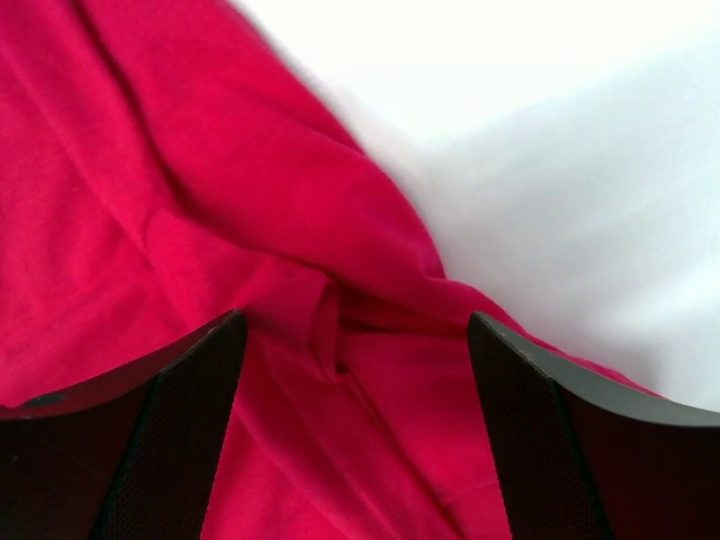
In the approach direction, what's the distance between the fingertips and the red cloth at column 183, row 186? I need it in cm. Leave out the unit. 5.4
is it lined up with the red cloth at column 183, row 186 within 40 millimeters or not No.
